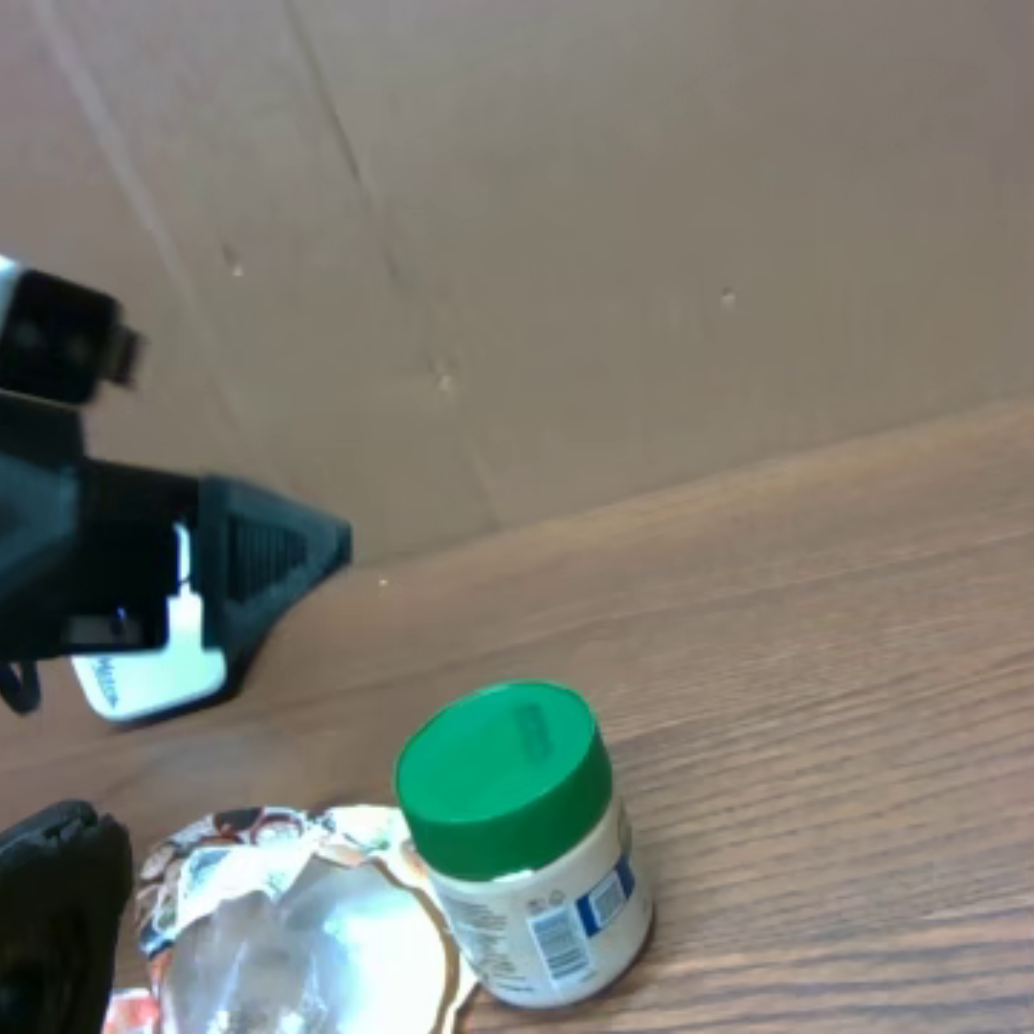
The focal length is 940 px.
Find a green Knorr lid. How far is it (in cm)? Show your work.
Location: (506, 765)
Opposite edges: (405, 819), (601, 743)
Span in pixels = sqrt((601 - 405)^2 + (819 - 743)^2) = 210 px
Real span ≈ 6.2 cm
Depth = focal length * real span / span in pixels = 940 * 6.2 / 210 = 27.8 cm
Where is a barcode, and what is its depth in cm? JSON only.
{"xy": [558, 932], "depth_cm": 28.1}
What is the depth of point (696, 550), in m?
0.549
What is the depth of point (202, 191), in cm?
57.6
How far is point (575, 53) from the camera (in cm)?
53.1
